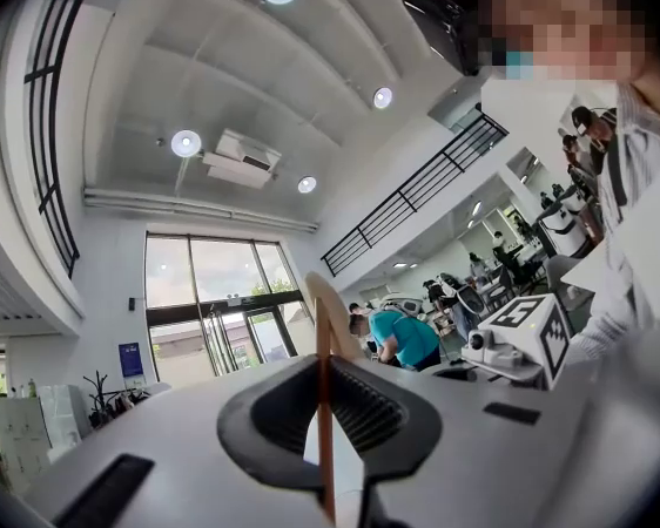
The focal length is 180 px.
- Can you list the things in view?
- I can see a black gripper, a grey surface, a white box with black-and-white markers, people, glass doors, windows, black railings and ceiling lights.
- Estimate the camera's range to the spot at pixel (222, 320).
- 8.4 feet
- From where the camera stands, is the balcony railing located at (416, 187) or the spot at pixel (357, 155) closer?
- the balcony railing located at (416, 187)
- How far apart, point to point, are the balcony railing located at (416, 187) and the spot at pixel (222, 320)?
- 17.3 feet
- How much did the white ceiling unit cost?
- I can't tell from a photo.
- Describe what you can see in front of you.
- I see a wide, distorted view of a bright, high-ceilinged indoor space, with a dark gripper in front holding something thin and brown over a grey surface, and several people around the room.
- What depth would a depth sensor at the camera report for the spot at pixel (207, 312)?
- 9.4 feet
